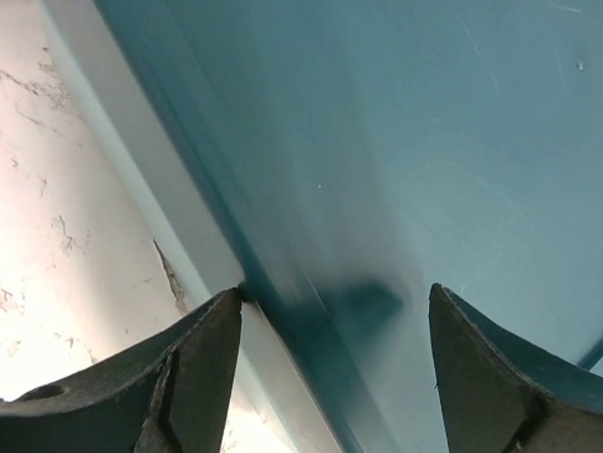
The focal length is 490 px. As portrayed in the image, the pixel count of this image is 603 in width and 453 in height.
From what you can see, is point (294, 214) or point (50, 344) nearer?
point (294, 214)

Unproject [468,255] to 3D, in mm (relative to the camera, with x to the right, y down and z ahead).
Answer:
(58, 10, 166)

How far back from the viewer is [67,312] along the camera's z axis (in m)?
0.262

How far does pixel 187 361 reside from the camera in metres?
0.098

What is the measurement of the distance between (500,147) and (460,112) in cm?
2.1

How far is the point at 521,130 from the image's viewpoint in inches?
7.01

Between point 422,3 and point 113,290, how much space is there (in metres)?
0.209

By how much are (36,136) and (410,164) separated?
0.201 metres

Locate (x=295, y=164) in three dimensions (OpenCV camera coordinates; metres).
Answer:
(-0.002, -0.018, 0.144)

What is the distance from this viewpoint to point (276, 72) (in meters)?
0.144

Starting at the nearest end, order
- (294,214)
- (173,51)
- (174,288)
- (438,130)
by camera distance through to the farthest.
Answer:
1. (173,51)
2. (294,214)
3. (438,130)
4. (174,288)

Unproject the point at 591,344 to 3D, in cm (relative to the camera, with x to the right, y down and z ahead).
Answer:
(11.7, 4.8, 18.7)

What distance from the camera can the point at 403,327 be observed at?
155 mm

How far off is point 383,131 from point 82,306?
19.2 cm

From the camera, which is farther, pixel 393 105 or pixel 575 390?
pixel 393 105

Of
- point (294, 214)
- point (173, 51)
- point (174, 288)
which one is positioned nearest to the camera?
point (173, 51)

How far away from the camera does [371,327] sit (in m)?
0.150

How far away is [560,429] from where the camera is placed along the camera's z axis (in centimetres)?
5.9

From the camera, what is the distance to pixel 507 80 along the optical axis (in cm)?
17.7

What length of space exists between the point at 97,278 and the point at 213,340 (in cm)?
17.3

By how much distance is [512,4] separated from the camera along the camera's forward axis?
7.04 inches

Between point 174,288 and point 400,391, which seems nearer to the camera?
point 400,391

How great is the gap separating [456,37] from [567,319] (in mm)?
115
